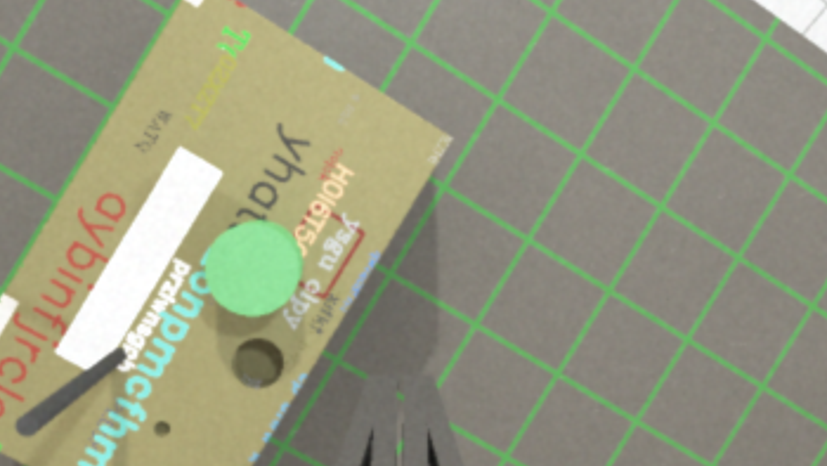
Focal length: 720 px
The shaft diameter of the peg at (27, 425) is 5 millimetres.
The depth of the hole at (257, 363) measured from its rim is 9 millimetres.
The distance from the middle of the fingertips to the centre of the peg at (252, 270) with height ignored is 35 millimetres.
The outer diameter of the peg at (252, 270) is 25 millimetres.
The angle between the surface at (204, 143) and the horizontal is 0°.
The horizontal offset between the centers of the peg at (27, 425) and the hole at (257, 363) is 39 millimetres.
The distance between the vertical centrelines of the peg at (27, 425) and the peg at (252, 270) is 47 millimetres.
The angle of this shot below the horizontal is 83°.
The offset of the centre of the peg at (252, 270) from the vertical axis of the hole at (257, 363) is 29 millimetres.
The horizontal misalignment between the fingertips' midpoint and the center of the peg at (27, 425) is 75 millimetres.
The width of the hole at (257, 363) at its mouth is 15 millimetres.
